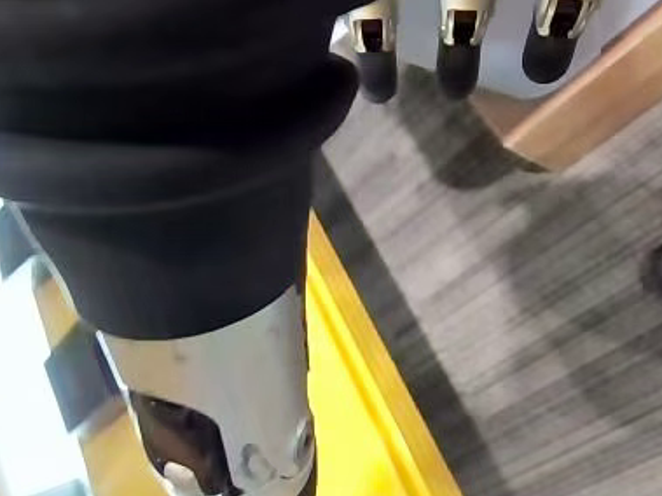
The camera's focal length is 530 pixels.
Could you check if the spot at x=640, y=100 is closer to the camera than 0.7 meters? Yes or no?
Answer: yes
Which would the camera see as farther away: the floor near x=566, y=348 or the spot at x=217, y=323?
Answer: It would be the floor near x=566, y=348.
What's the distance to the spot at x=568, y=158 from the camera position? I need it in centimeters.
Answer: That's 55.5 centimeters.
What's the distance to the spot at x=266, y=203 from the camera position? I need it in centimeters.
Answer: That's 6.1 centimeters.
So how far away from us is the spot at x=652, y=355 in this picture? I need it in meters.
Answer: I'd estimate 0.549 meters.
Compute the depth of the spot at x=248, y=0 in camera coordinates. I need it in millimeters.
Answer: Its depth is about 47 millimeters.
